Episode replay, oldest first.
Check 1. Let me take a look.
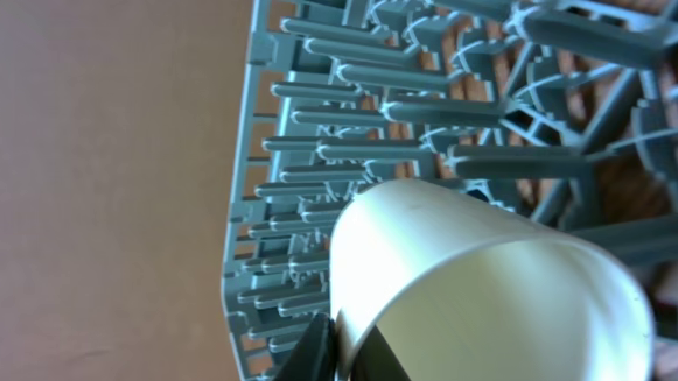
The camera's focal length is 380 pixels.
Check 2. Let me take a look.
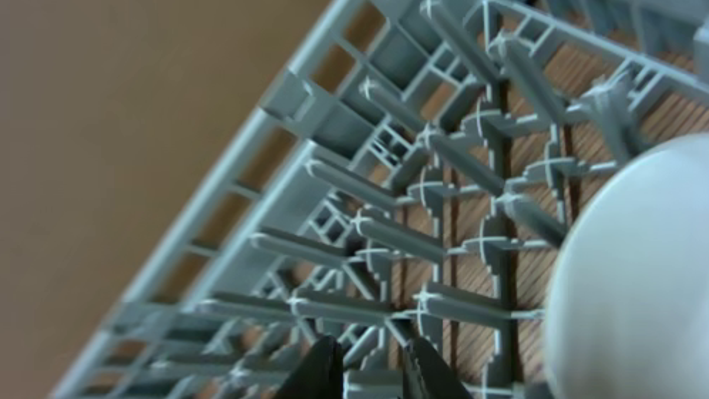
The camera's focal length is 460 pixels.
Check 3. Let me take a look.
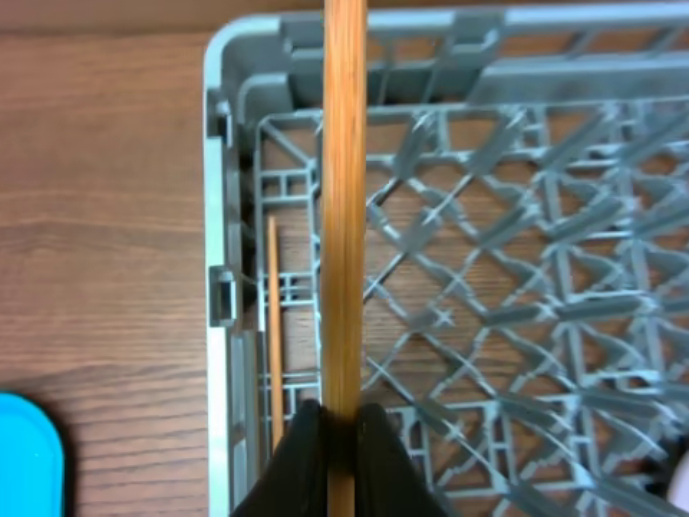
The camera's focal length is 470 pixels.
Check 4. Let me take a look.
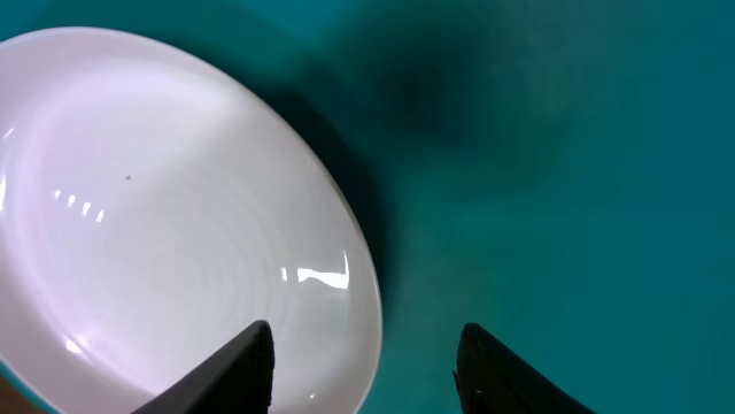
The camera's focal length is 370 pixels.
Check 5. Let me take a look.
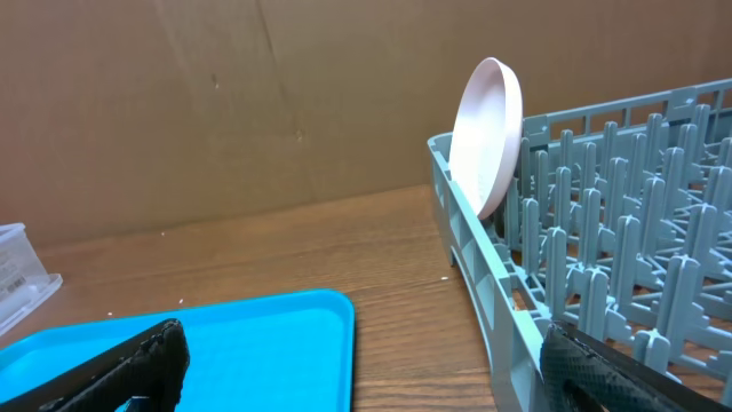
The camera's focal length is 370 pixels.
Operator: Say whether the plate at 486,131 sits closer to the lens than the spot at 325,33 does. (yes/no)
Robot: yes
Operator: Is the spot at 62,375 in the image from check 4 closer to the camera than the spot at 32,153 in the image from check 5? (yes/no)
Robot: yes
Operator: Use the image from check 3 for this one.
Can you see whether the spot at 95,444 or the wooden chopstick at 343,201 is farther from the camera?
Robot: the spot at 95,444
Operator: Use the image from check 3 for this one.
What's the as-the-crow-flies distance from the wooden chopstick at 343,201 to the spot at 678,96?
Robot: 36.2 cm
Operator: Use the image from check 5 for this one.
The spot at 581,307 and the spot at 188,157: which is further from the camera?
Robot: the spot at 188,157
